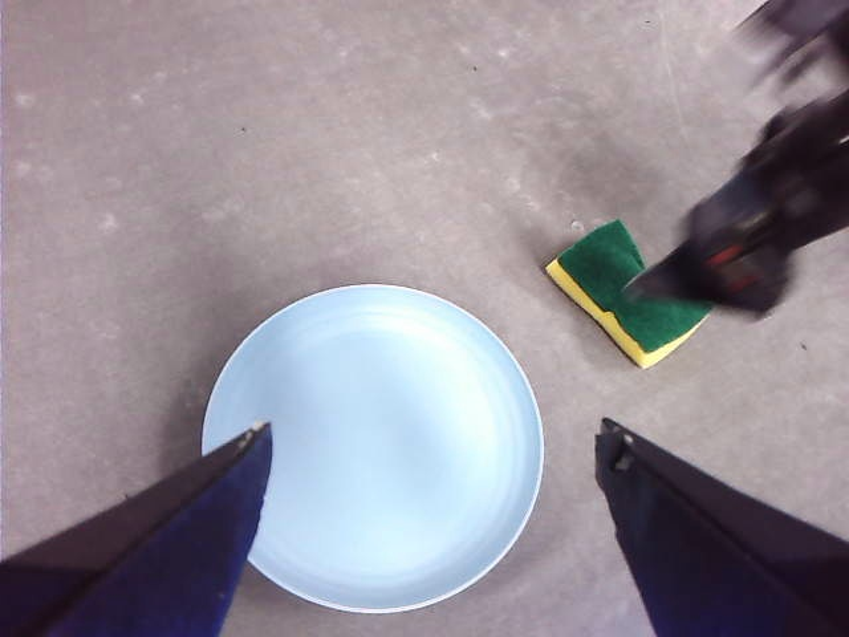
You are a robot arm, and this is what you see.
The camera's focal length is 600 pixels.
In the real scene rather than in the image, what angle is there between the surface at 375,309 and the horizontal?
41 degrees
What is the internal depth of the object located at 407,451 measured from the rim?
2 cm
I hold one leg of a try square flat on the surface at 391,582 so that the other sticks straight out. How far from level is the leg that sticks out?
58 degrees
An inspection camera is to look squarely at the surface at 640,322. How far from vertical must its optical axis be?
39 degrees
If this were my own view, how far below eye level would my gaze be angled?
59 degrees
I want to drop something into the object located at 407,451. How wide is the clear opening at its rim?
19 cm
